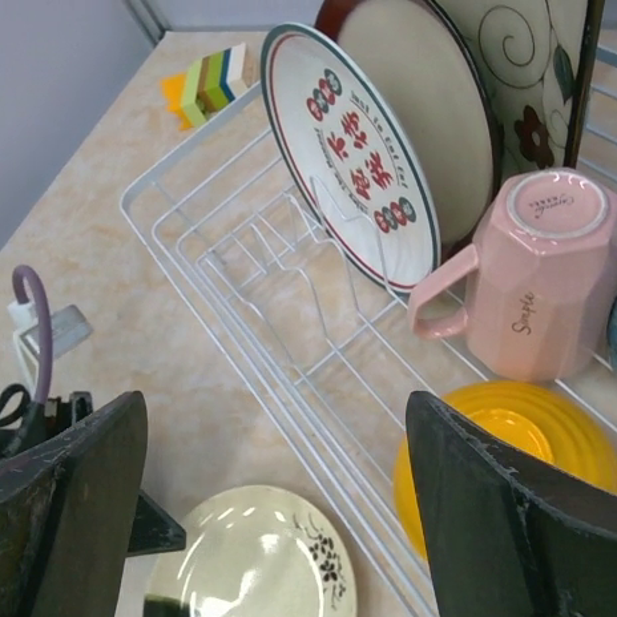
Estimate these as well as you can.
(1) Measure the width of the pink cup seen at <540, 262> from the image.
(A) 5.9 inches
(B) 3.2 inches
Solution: B
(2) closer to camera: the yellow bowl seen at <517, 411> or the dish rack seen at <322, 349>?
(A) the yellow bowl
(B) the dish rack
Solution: A
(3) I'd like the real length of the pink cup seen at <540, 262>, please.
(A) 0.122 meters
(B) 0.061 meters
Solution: A
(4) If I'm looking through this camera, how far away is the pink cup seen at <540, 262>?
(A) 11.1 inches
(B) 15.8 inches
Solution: A
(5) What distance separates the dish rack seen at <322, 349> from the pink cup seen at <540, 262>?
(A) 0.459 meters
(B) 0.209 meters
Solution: B
